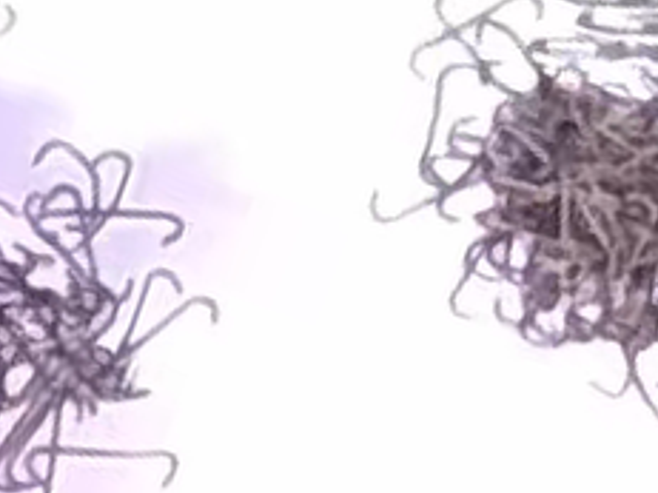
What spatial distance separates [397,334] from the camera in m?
0.525

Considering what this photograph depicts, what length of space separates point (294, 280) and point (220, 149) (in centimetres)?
5.0

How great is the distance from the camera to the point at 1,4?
1.910 ft

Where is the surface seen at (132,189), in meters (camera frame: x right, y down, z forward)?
(-0.058, -0.017, 0.550)

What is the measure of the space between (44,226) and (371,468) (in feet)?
0.395

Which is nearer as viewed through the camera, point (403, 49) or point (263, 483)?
point (263, 483)

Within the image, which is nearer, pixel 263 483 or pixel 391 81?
pixel 263 483

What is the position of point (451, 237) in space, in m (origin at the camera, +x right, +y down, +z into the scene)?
(0.035, -0.002, 0.538)

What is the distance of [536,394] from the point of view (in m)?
0.515

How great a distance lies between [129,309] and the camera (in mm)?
529

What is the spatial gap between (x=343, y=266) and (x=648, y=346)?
90mm

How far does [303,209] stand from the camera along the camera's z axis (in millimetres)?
546

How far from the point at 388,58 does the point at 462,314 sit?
9.1cm

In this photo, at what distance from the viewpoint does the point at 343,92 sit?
22.27 inches

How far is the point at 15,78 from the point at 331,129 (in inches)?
3.86

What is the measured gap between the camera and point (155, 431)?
1.676 ft

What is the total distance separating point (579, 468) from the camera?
1.654 feet

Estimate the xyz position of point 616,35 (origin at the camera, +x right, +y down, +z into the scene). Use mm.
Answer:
(88, -64, 570)

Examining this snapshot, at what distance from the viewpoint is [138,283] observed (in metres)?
0.533

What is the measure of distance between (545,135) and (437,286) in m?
0.057
